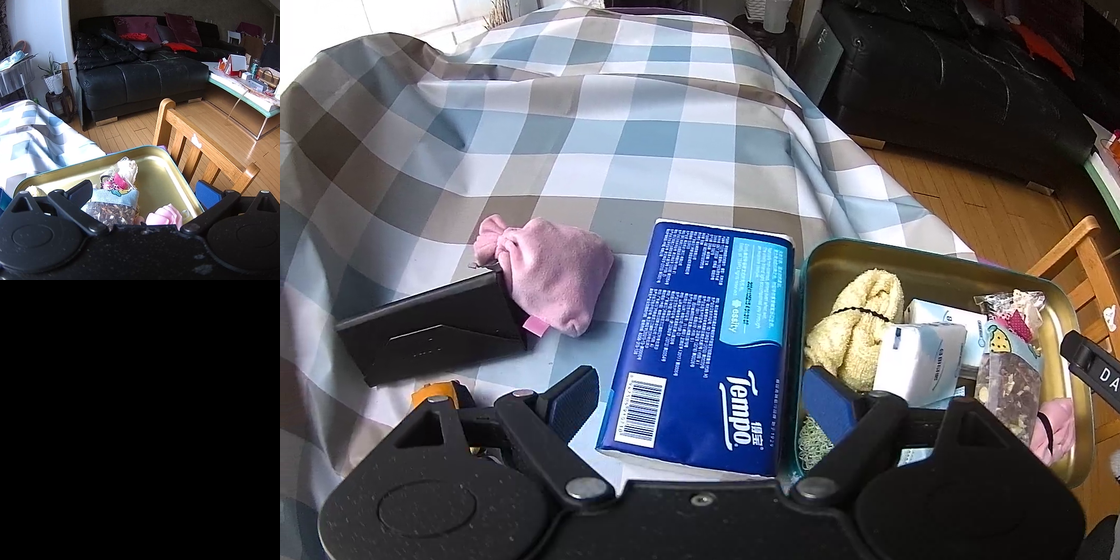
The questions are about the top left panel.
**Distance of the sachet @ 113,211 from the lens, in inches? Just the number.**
7.3

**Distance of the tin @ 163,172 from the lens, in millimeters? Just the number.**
280

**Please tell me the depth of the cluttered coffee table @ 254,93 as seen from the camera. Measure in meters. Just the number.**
0.828

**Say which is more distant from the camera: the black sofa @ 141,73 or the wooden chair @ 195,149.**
black sofa

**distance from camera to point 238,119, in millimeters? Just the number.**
1099

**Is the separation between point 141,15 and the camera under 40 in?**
no

